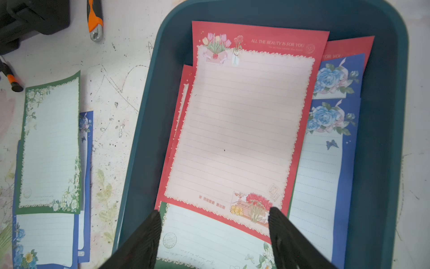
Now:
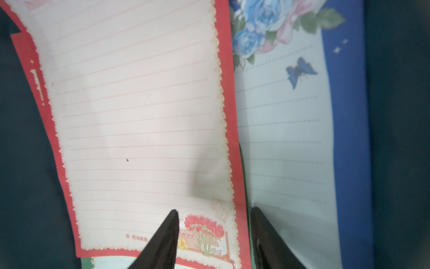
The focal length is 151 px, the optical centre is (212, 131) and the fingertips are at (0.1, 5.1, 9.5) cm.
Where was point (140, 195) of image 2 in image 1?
[223, 173]
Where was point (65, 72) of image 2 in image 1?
[206, 92]
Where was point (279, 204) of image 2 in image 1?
[307, 200]
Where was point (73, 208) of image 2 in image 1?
[171, 166]
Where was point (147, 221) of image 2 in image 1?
[219, 190]
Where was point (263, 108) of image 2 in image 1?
[311, 153]
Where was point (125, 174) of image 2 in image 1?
[218, 157]
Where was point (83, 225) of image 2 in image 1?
[172, 180]
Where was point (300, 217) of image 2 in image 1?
[317, 207]
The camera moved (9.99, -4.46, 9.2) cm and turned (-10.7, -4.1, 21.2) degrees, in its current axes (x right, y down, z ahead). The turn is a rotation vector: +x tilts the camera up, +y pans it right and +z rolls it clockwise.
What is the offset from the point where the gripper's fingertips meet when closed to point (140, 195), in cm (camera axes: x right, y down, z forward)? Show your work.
Match in image 1: (223, 173)
Lens distortion: small
Without the rotation = (223, 173) rotated by (10.7, 4.1, -21.2) degrees = (242, 136)
Parallax in x = 242 - 140 = 102 px
Pixels from centre = 242 - 212 = 30 px
Depth = (focal length * move right - pixels from centre * move ahead) / parallax = (151 * 9.99 - 30 * 9.2) / 102 = (1508.49 - 276) / 102 = 1232.49 / 102 = 12.1 cm
Right of the camera ~ -5.8 cm
Down from the camera ~ 4.8 cm
Offset = (right, down, depth) - fingertips = (-5.8, 4.8, 12.1) - (0.1, 5.1, 9.5) = (-5.9, -0.3, 2.6) cm
Between the fingers? no
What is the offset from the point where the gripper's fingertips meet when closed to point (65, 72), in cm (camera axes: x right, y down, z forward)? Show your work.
Match in image 1: (206, 92)
Lens distortion: small
Without the rotation = (206, 92) rotated by (10.7, 4.1, -21.2) degrees = (197, 64)
Parallax in x = 197 - 65 = 132 px
Pixels from centre = 197 - 212 = -15 px
Depth = (focal length * move right - pixels from centre * move ahead) / parallax = (151 * 9.99 - (-15) * 9.2) / 132 = (1508.49 - (-138)) / 132 = 1646.49 / 132 = 12.5 cm
Right of the camera ~ -12.3 cm
Down from the camera ~ -4.6 cm
Offset = (right, down, depth) - fingertips = (-12.3, -4.6, 12.5) - (0.1, 5.1, 9.5) = (-12.4, -9.7, 3.0) cm
Between the fingers? no
